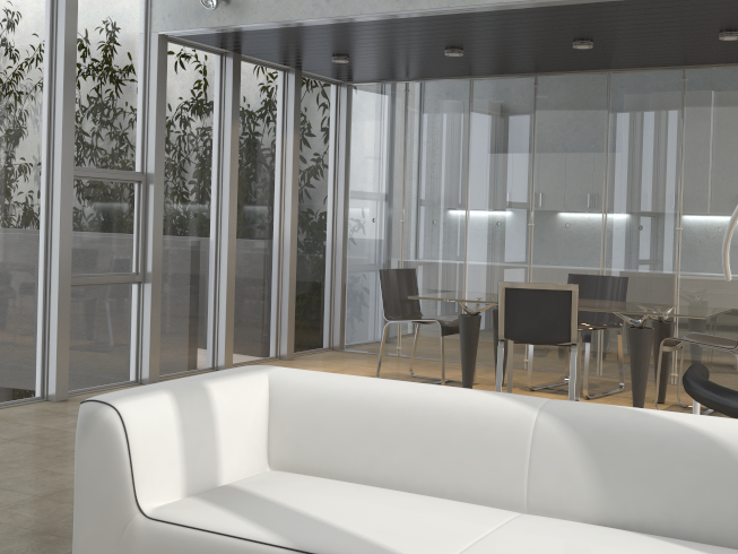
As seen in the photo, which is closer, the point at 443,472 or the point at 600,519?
the point at 600,519

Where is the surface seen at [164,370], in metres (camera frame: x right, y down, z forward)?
(-1.63, 0.74, 8.09)

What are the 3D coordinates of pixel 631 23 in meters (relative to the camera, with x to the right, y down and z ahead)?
(1.77, -1.71, 6.65)

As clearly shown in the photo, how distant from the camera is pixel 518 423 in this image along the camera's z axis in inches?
129

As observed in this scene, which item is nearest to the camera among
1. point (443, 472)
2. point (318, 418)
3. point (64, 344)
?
point (443, 472)

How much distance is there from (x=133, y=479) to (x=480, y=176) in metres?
6.61

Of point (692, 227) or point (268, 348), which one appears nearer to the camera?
point (692, 227)

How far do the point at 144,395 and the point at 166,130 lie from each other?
16.2 ft

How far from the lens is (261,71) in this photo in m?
8.97

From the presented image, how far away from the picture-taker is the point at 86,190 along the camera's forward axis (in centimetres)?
727

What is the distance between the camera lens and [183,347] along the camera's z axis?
27.2 feet

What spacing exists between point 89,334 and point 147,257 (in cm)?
75

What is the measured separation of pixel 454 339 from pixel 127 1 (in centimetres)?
425

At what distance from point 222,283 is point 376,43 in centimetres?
242

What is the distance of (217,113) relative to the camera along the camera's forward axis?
8.48m

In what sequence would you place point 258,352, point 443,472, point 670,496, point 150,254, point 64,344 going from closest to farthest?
point 670,496 < point 443,472 < point 64,344 < point 150,254 < point 258,352

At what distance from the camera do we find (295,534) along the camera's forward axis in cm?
294

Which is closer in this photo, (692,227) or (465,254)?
(692,227)

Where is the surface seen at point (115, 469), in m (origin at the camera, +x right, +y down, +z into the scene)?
(-0.79, 0.60, 3.18)

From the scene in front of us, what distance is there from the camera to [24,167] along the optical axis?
6.79 meters

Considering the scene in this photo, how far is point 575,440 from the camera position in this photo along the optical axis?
317 centimetres

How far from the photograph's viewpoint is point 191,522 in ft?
10.1

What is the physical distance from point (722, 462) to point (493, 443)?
2.39ft
